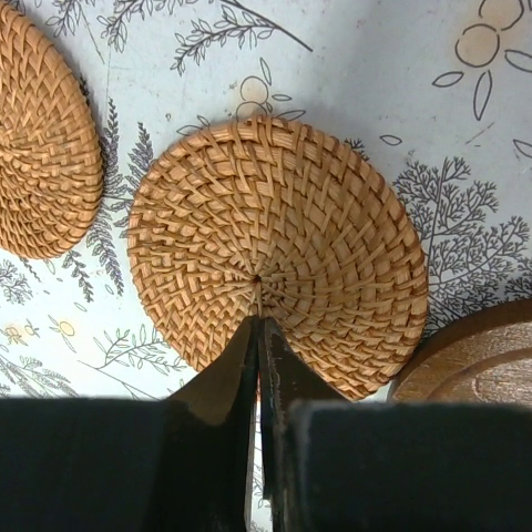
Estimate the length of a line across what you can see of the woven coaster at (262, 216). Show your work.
Actual span ≈ 10.1 cm
Edges: (130, 224), (426, 280)
Span in pixels = √((426 − 130)² + (280 − 224)²) = 301 px
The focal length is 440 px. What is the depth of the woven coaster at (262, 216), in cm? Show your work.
Distance = focal length × actual span ÷ span in pixels = 440 × 10.1 ÷ 301 = 14.8 cm
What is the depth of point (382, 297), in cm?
13.1
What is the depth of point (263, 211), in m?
0.134
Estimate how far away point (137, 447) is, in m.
0.032
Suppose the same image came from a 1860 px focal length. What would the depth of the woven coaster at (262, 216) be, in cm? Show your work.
Distance = focal length × actual span ÷ span in pixels = 1860 × 10.1 ÷ 301 = 62.4 cm
